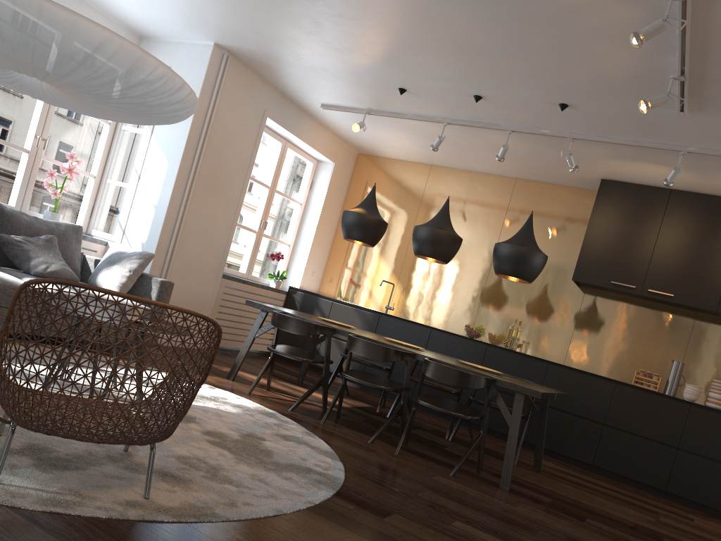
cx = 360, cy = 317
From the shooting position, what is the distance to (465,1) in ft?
12.1

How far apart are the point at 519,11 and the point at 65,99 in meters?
2.55

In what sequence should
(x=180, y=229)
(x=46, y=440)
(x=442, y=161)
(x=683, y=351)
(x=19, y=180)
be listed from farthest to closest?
(x=19, y=180), (x=442, y=161), (x=683, y=351), (x=180, y=229), (x=46, y=440)

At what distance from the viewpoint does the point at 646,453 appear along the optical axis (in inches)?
219

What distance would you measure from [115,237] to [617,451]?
5.05m

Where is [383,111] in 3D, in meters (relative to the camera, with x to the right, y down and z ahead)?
(0.23, -2.02, 6.12)

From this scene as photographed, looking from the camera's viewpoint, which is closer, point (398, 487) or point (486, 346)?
point (398, 487)

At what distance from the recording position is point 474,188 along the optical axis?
7.32 metres

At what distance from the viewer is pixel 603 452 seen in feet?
18.8

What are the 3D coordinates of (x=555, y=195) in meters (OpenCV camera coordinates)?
(2.15, -1.35, 6.88)

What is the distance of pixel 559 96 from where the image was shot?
462 cm

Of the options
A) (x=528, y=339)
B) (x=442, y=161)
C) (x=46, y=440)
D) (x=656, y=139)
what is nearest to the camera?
(x=46, y=440)

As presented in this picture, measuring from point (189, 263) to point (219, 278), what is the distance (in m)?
0.46

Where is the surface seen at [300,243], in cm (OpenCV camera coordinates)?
(-75, -92, 776)

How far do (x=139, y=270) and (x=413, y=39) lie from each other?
108 inches

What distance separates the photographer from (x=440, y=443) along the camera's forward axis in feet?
16.5

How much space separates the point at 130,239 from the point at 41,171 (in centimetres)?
4899

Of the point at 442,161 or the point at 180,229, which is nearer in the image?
the point at 180,229

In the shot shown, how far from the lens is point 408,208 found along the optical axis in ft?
25.2

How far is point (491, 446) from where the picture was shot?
18.4ft

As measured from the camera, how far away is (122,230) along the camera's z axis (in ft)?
19.1

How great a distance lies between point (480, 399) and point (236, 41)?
147 inches
